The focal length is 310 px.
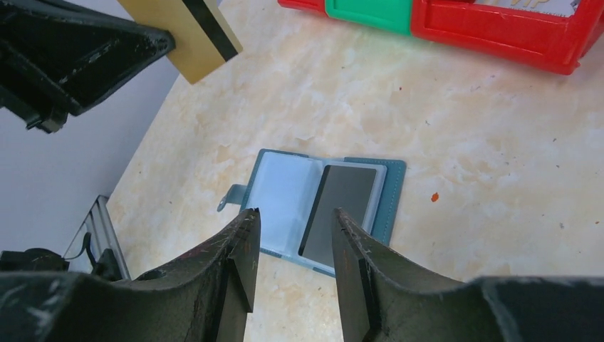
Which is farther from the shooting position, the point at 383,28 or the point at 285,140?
the point at 285,140

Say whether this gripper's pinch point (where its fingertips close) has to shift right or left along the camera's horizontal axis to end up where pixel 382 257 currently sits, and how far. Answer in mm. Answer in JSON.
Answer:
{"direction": "right", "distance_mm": 27}

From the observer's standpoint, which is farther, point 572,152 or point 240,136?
point 240,136

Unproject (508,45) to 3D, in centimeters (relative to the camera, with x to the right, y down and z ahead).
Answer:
(13.4, -8.3, 19.8)

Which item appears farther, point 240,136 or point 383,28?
point 240,136

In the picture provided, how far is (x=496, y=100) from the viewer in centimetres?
22.1

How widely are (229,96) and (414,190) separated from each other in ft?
1.12

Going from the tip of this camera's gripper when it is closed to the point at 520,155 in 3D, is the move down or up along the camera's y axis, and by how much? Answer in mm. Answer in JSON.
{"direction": "up", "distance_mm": 32}

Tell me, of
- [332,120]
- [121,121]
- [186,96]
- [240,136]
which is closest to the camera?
[332,120]

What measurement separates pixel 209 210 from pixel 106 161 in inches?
17.26

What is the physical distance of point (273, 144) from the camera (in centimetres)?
36.7

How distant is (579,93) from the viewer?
191 millimetres

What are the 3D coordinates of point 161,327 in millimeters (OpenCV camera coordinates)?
(-23, 26, 51)

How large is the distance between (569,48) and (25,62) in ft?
1.03

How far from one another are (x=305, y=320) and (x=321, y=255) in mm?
56

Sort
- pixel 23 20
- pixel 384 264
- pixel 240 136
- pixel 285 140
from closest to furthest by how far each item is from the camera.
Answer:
pixel 384 264 → pixel 23 20 → pixel 285 140 → pixel 240 136

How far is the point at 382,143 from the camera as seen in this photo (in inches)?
10.66

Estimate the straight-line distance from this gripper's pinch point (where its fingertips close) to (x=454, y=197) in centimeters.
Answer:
13.0

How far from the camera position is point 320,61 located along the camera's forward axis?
1.208 feet

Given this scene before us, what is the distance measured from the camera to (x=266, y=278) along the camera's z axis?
299 millimetres

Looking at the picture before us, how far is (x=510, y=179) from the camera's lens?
0.20 metres

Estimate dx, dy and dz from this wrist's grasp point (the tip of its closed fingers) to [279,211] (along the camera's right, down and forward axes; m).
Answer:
(-0.018, 0.016, 0.147)

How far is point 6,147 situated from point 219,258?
2.410 ft

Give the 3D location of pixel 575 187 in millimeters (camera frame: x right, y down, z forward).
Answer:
(158, 8, 176)

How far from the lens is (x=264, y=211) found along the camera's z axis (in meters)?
0.30

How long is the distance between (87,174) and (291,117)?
56.4cm

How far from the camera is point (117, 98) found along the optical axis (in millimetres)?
657
